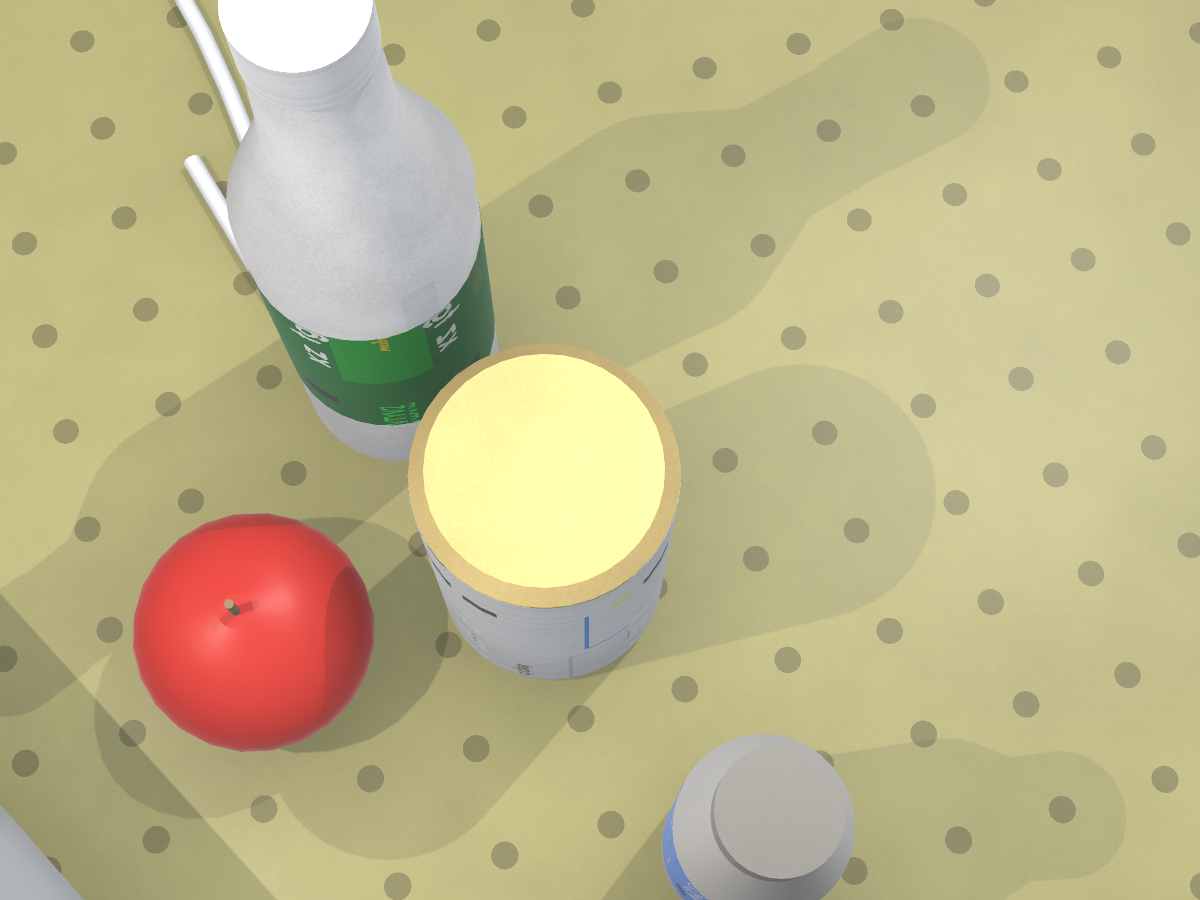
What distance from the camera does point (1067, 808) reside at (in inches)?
22.13

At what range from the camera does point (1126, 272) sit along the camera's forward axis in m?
0.61

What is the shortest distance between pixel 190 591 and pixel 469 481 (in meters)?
0.10

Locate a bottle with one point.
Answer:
[355,219]

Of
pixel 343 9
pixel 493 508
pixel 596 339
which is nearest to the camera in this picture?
pixel 343 9

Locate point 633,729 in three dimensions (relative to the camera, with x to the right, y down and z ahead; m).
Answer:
(0.010, 0.082, 0.567)

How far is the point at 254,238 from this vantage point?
0.45 metres

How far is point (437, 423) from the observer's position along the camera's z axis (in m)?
0.47

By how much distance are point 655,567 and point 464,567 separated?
5.4 cm

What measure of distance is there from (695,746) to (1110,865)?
0.12 m

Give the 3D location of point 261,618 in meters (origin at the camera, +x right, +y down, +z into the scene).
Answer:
(-0.090, 0.045, 0.513)

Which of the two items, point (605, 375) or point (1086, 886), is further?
point (1086, 886)

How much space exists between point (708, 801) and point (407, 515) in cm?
16.4

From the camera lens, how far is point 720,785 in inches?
17.27

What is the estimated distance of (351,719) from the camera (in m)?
0.57

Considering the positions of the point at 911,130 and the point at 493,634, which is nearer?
the point at 493,634

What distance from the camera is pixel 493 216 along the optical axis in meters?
0.61

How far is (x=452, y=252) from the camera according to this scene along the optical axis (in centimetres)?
45.8
